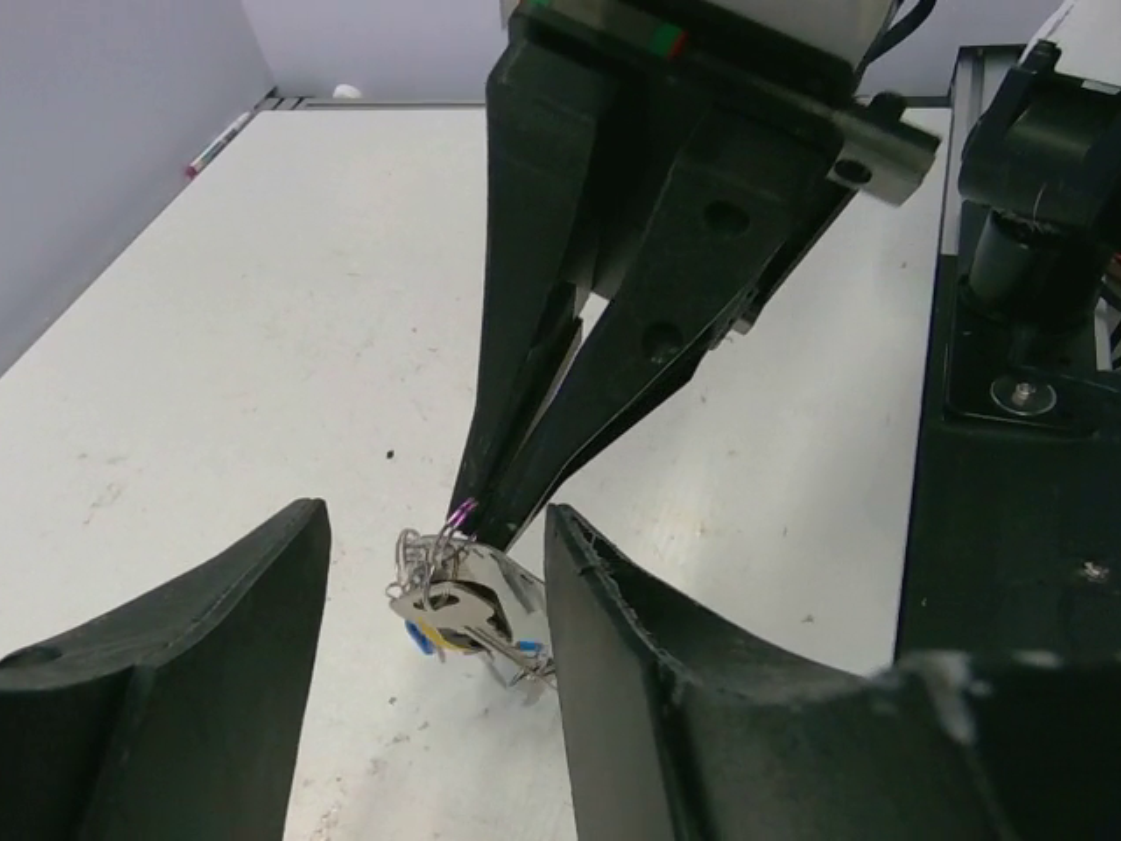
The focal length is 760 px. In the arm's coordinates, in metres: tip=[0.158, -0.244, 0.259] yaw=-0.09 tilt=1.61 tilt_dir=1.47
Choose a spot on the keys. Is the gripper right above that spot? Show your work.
Keys: at (475, 605)
Spot straight below the gripper: (572, 835)
Gap right in the image ≈ -0.003 m
Gap up in the image ≈ 0.010 m
Image right, in the arm's axes = (cos(yaw), sin(yaw)) = (cos(-0.09), sin(-0.09)) = (0.996, -0.090)
Image up, in the arm's axes = (-sin(yaw), cos(yaw)) = (0.090, 0.996)
Move = gap right * image right + gap up * image up = -0.003 * (0.996, -0.090) + 0.010 * (0.090, 0.996) = (-0.002, 0.010) m
New position = tip + move = (0.158, -0.244) + (-0.002, 0.010) = (0.156, -0.234) m
Distance to move = sqrt((-0.002)^2 + 0.010^2) = 0.010 m
Lined up (within 0.02 m)? 0.010 < 0.02, so yes
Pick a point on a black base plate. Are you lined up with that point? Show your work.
Black base plate: at (1053, 526)
Spot straight below the gripper: (572, 835)
Gap right in the image ≈ 0.248 m
Gap up in the image ≈ 0.125 m
Image right, in the arm's axes = (cos(yaw), sin(yaw)) = (cos(-0.09), sin(-0.09)) = (0.996, -0.090)
Image up, in the arm's axes = (-sin(yaw), cos(yaw)) = (0.090, 0.996)
Move = gap right * image right + gap up * image up = 0.248 * (0.996, -0.090) + 0.125 * (0.090, 0.996) = (0.258, 0.102) m
New position = tip + move = (0.158, -0.244) + (0.258, 0.102) = (0.416, -0.142) m
Distance to move = sqrt(0.258^2 + 0.102^2) = 0.277 m
Lined up (within 0.02 m)? 0.277 >= 0.02, so no
